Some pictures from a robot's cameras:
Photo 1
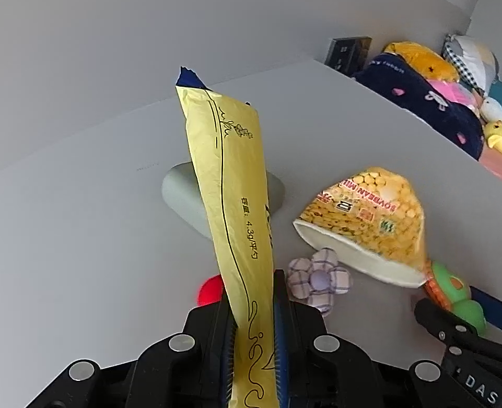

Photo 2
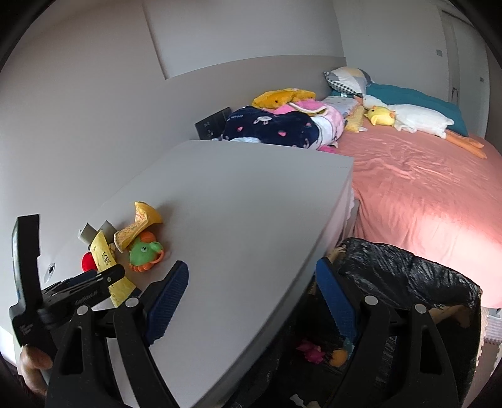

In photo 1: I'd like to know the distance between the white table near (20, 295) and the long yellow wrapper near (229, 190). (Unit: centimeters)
About 15.5 cm, straight-line.

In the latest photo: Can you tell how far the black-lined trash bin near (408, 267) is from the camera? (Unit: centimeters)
Estimated at 23.0 cm.

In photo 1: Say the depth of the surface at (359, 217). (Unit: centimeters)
The surface at (359, 217) sits about 22.8 cm away.

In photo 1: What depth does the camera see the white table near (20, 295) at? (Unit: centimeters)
Its depth is about 15.4 cm.

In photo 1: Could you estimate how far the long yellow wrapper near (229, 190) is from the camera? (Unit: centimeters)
10.5 cm or so.

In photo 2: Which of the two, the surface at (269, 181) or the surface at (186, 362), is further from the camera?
My answer is the surface at (269, 181).

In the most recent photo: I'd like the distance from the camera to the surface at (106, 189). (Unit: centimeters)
It's about 40.4 cm away.

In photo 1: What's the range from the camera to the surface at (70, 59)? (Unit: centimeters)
It's roughly 21.2 cm from the lens.

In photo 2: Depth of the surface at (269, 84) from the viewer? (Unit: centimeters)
It's 78.1 cm away.

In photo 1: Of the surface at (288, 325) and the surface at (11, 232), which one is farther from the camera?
The surface at (11, 232) is the farther one.

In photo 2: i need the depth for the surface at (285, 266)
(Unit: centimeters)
Roughly 18.8 cm.

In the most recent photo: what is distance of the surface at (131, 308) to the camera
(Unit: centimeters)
About 6.4 cm from the camera.

